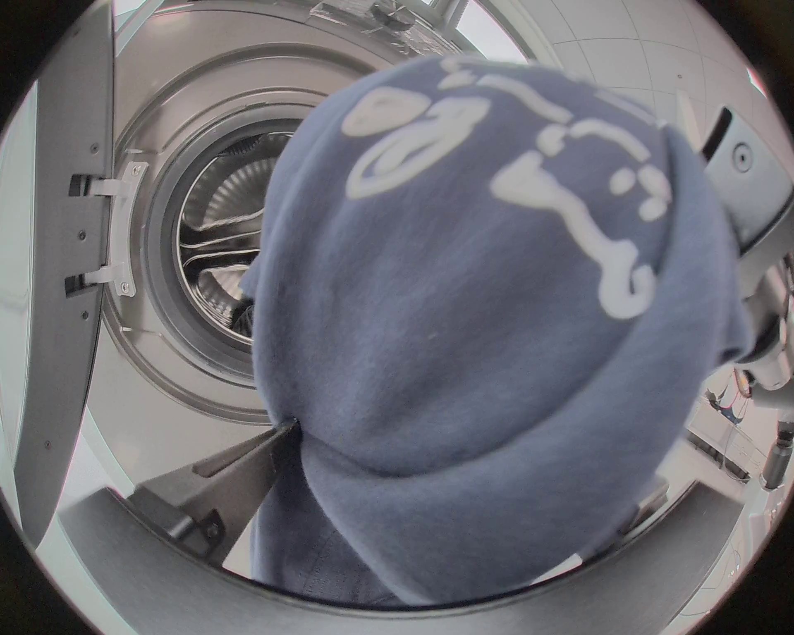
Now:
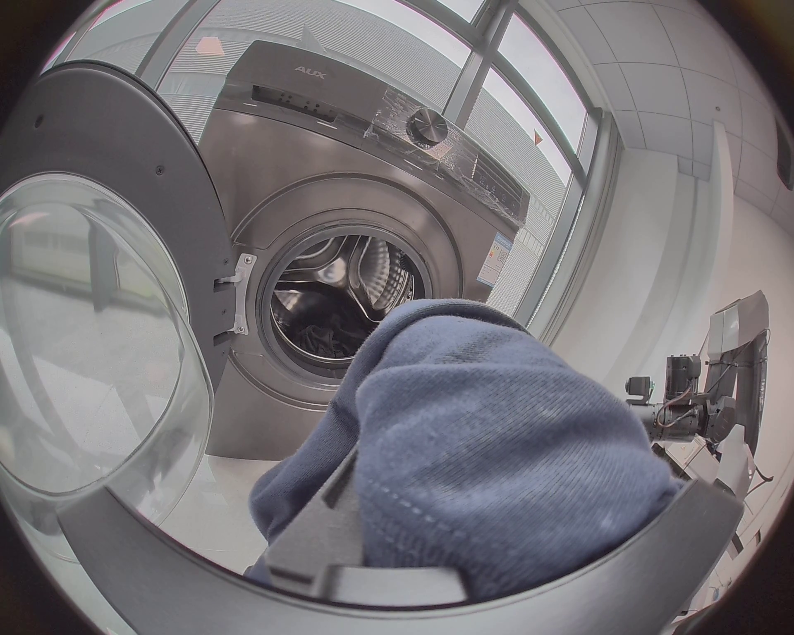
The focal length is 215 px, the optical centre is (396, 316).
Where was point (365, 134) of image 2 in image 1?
[312, 11]
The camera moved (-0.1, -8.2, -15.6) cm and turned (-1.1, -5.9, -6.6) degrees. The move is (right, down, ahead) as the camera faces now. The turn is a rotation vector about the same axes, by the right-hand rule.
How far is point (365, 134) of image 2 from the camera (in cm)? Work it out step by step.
In image 1: (312, 11)
Lens distortion: too large to triangulate
Depth: about 23.5 cm
